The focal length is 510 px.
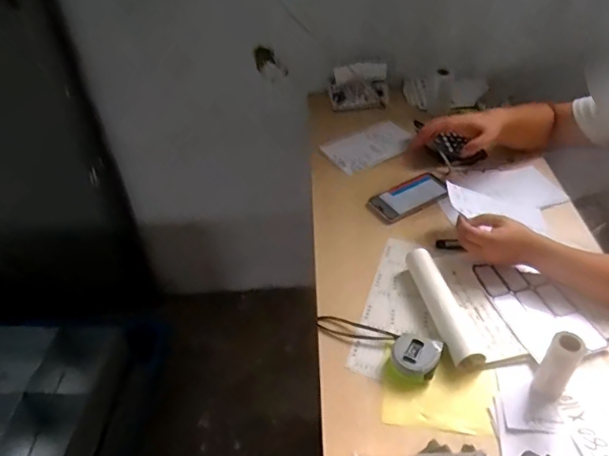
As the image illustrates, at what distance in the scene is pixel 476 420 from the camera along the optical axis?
64.5 cm

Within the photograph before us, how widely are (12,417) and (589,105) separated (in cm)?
137.0

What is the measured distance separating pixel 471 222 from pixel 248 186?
0.904 meters

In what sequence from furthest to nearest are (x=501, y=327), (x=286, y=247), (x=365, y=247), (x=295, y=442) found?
(x=286, y=247), (x=295, y=442), (x=365, y=247), (x=501, y=327)

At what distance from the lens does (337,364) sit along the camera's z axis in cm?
71.3

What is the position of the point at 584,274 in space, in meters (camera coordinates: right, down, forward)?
(0.426, 0.072, 0.765)

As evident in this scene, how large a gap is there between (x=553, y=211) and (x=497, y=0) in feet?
1.883

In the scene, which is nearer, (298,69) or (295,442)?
(298,69)

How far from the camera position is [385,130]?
112.6cm

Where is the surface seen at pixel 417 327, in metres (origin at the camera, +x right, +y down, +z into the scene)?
(0.170, 0.150, 0.765)

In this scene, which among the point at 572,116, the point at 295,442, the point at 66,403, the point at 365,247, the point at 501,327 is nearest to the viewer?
the point at 501,327

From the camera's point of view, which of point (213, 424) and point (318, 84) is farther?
point (213, 424)

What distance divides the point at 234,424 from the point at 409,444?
0.889 meters

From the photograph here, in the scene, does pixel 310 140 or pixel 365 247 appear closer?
pixel 365 247

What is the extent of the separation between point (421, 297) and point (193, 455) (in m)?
0.890

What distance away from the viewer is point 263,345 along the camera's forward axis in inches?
59.25

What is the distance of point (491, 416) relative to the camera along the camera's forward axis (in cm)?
64.7

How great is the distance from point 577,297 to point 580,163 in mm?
412

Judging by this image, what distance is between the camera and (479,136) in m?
0.892

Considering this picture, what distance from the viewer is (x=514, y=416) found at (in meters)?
0.644

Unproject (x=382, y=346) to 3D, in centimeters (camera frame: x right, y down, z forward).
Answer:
(11.2, 17.0, 73.3)

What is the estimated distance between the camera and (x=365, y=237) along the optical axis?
0.923m

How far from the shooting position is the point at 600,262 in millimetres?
749
